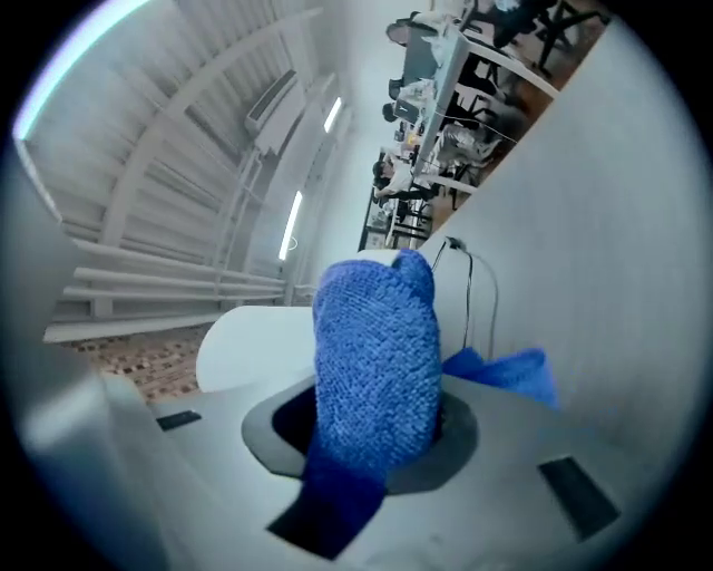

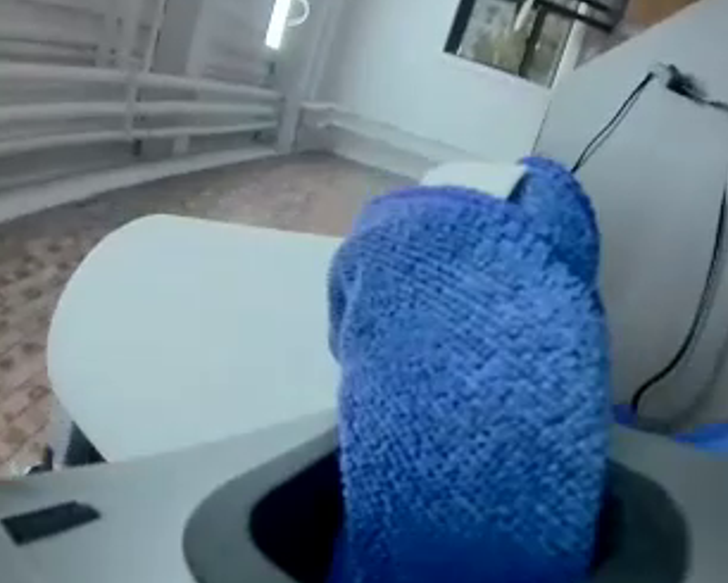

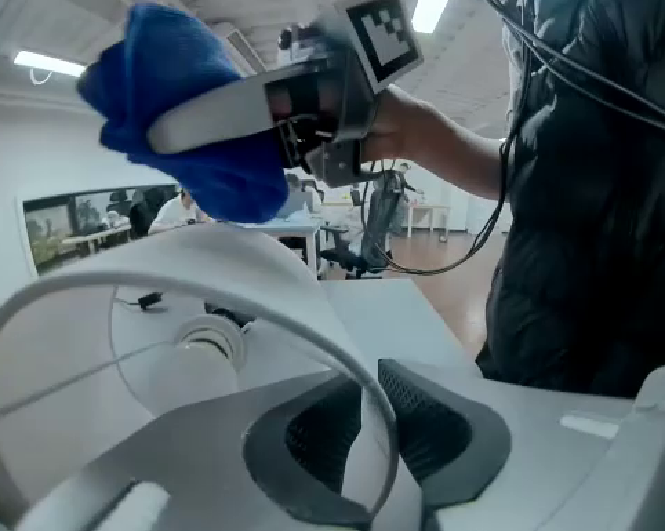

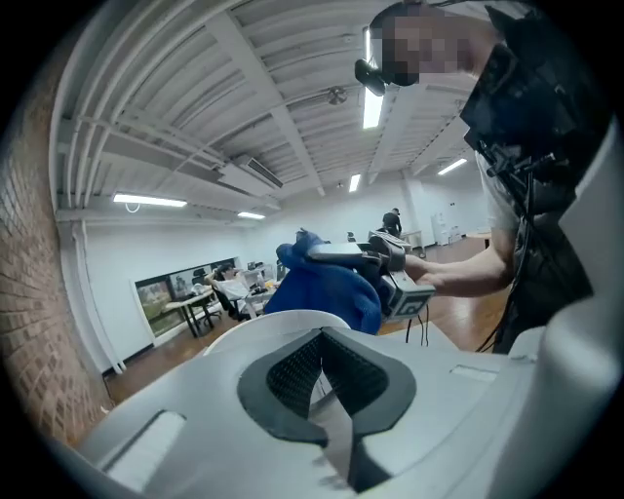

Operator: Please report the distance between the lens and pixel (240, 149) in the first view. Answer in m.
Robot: 1.66 meters
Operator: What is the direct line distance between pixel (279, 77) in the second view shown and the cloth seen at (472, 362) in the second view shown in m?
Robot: 3.59 meters
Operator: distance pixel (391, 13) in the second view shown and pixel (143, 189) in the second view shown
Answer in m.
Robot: 2.88 meters
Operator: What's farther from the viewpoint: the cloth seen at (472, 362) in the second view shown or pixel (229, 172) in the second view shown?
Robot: pixel (229, 172) in the second view shown
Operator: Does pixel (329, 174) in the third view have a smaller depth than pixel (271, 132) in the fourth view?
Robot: yes
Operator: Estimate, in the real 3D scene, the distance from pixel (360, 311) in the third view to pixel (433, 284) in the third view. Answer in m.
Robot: 2.02 meters
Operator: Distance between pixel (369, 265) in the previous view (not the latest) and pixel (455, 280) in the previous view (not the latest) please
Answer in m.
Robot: 1.31 meters
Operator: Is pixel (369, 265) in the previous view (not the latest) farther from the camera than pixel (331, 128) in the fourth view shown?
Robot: no
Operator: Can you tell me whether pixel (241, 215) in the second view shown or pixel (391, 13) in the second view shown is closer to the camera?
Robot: pixel (241, 215) in the second view shown
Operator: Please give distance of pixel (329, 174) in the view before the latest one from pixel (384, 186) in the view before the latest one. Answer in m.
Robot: 1.47 meters
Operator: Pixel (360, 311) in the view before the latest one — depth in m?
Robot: 0.43 meters
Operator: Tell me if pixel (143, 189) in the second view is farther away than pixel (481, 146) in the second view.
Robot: no
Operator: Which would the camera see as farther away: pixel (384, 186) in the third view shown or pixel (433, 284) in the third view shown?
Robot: pixel (433, 284) in the third view shown
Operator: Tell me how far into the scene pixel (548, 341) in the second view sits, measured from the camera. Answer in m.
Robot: 0.06 meters
